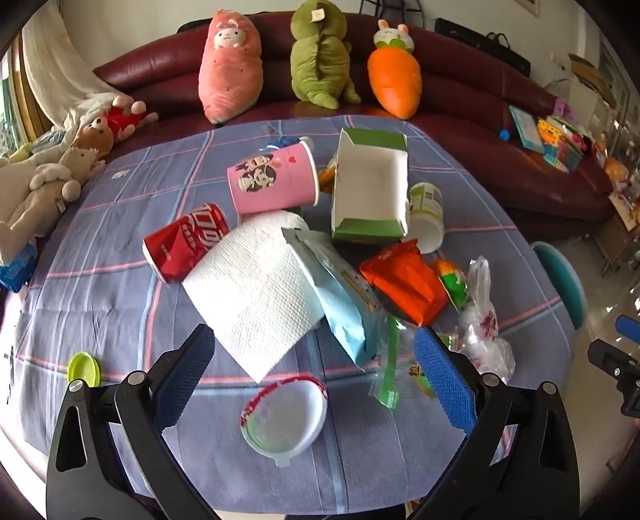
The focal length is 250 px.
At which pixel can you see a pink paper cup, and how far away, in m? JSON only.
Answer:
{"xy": [272, 184], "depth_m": 0.230}

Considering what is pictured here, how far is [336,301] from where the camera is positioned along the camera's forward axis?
0.625 ft

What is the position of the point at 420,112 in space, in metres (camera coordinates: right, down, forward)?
(0.473, -0.650, 0.865)

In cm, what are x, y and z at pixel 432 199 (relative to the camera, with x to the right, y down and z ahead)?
(14.9, -7.6, 27.4)

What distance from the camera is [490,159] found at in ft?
2.091

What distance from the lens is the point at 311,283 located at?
19.7cm

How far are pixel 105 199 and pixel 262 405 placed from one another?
504 mm

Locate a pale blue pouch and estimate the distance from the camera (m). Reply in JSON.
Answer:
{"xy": [343, 296], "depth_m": 0.191}

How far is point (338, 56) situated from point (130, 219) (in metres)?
0.860

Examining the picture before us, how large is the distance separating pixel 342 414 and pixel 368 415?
22 millimetres

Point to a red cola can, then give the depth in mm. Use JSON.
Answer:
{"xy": [187, 239], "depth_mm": 230}

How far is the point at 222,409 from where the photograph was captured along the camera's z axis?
0.171 metres

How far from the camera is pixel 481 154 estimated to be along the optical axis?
649 millimetres

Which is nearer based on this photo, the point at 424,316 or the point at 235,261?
the point at 424,316

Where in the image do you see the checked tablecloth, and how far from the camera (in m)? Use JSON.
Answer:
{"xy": [119, 256], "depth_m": 0.274}

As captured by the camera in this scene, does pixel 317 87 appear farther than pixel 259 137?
Yes

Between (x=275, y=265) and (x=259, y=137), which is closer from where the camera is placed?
(x=275, y=265)

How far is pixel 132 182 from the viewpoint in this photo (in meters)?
0.396

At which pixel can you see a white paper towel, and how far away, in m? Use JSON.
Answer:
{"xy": [256, 288], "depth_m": 0.204}

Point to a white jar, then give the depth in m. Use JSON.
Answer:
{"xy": [426, 216], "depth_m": 0.250}

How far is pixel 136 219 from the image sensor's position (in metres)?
0.322

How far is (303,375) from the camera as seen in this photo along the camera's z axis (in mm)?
195

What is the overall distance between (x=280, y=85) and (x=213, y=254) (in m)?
0.907
